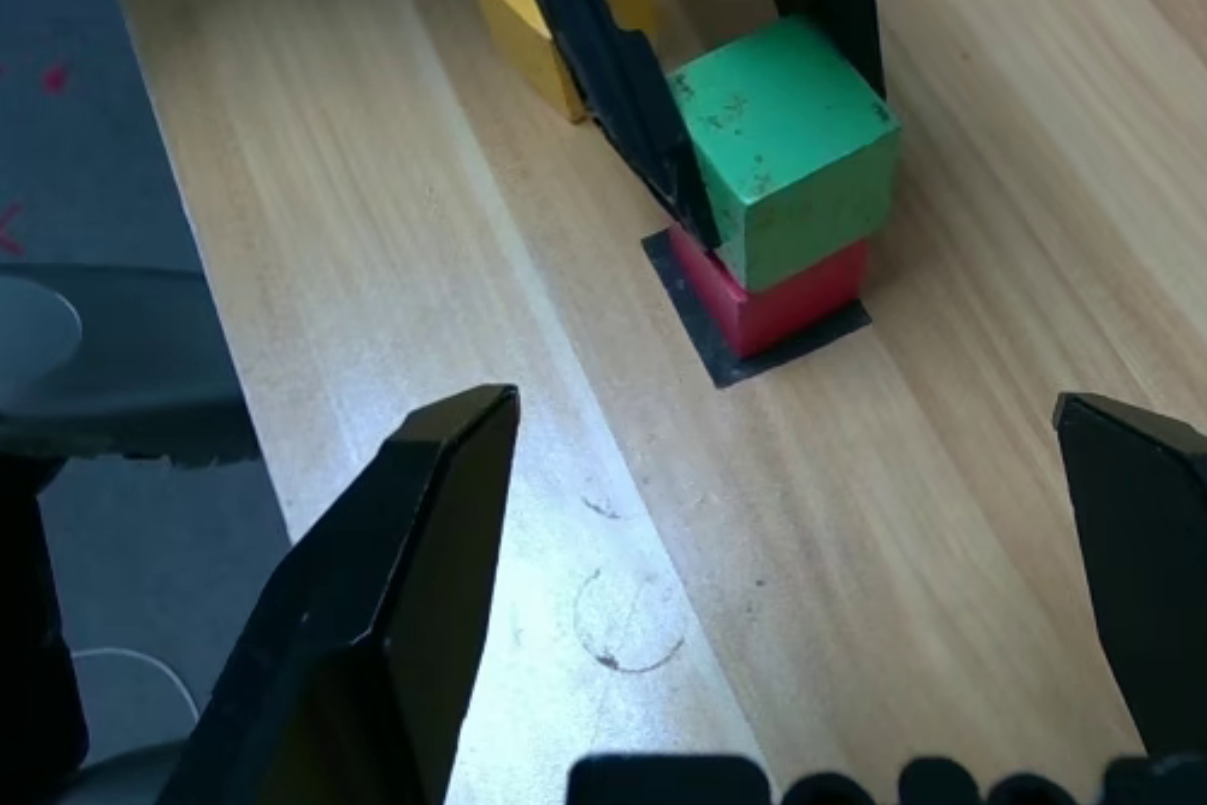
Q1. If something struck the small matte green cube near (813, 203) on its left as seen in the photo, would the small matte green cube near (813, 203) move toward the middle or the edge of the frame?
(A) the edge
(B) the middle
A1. A

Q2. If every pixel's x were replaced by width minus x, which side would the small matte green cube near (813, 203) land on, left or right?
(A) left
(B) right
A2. A

